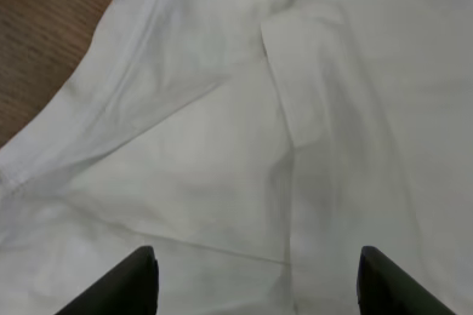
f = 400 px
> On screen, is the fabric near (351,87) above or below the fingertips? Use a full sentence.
The fabric near (351,87) appears above the fingertips in the picture.
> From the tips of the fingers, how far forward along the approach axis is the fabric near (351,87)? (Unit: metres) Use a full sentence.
Along the gripper's pointing direction, the fabric near (351,87) lies ahead of the fingertips by 0.137 m.
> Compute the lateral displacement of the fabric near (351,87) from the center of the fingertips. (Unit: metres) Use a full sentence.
The side offset from the fingertips to the fabric near (351,87) works out to 0.051 m to the right.
